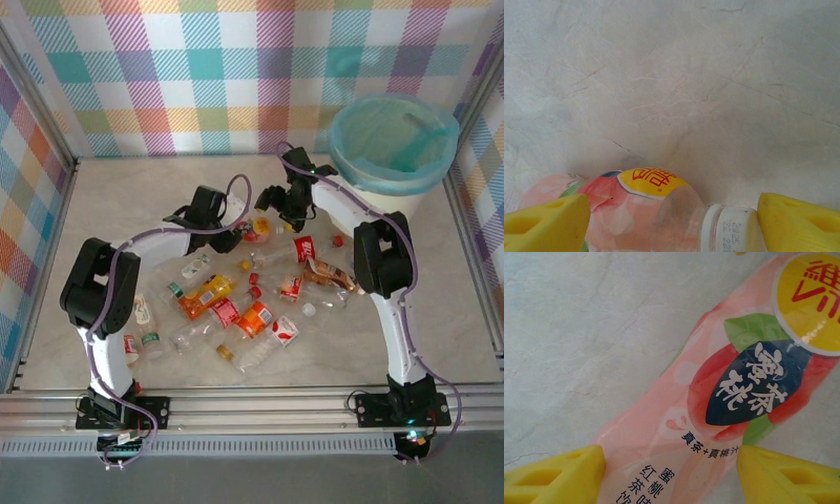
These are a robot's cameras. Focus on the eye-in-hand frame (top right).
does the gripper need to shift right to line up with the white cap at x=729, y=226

yes

